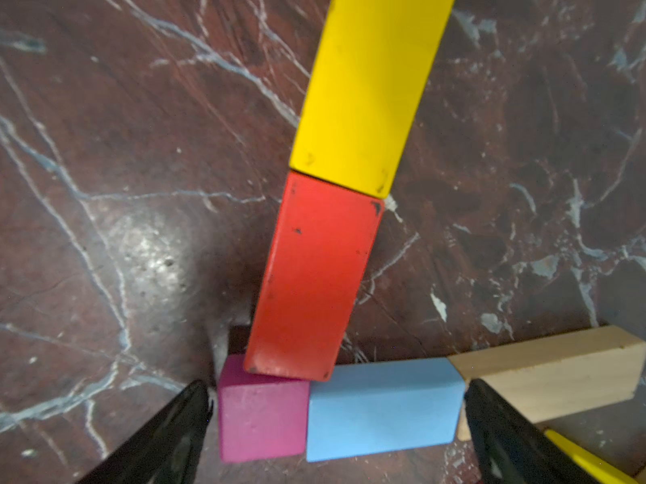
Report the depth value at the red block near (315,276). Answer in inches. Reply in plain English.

The camera sees the red block near (315,276) at a depth of 3.3 inches.

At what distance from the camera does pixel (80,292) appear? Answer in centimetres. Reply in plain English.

In this image, the depth of pixel (80,292) is roughly 9.0 centimetres.

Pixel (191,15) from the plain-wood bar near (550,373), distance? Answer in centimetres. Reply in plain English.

The direct distance between pixel (191,15) and the plain-wood bar near (550,373) works out to 17.3 centimetres.

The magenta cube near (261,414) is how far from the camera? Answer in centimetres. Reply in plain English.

The z-distance from the camera to the magenta cube near (261,414) is 9.3 centimetres.

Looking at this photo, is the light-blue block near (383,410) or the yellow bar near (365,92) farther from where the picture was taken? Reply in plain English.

Comparing how far the light-blue block near (383,410) and the yellow bar near (365,92) are from the camera, the farther is the light-blue block.

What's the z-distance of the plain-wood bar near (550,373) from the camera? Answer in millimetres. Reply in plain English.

The distance between the lens and the plain-wood bar near (550,373) is 109 millimetres.

